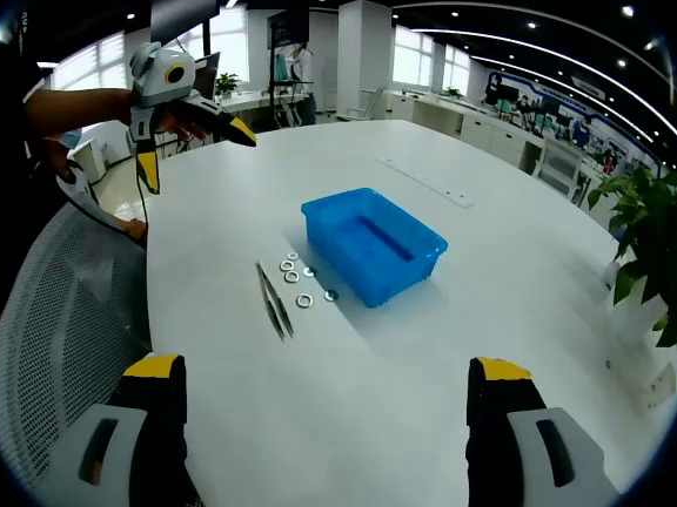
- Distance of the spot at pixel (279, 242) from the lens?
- 35.5cm
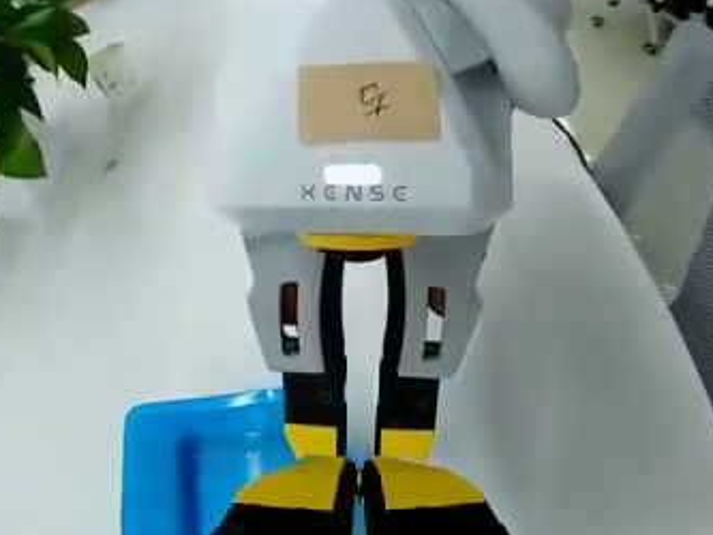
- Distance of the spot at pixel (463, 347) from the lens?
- 15.6cm
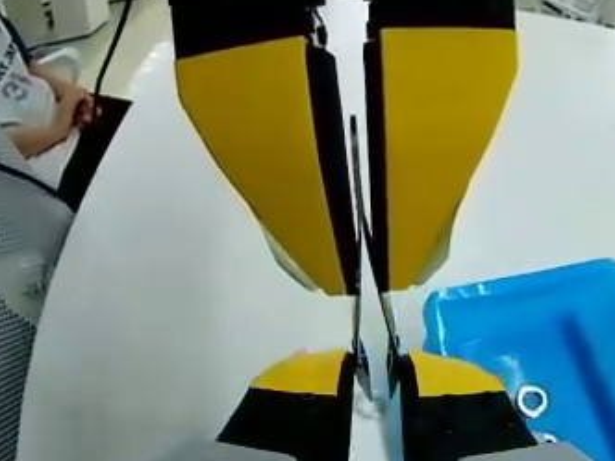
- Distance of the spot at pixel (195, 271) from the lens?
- 25.1cm
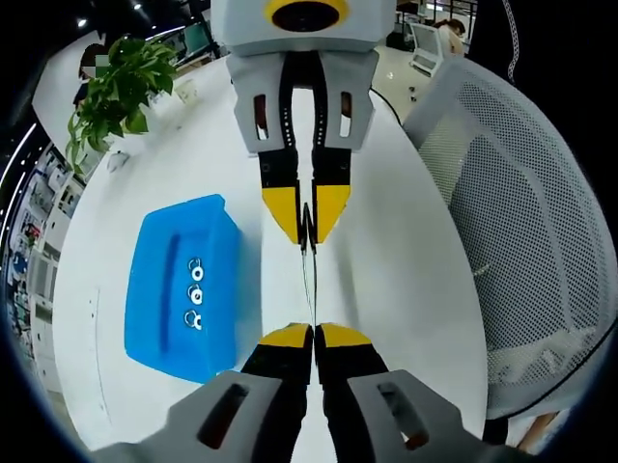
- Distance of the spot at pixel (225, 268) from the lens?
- 17.6cm
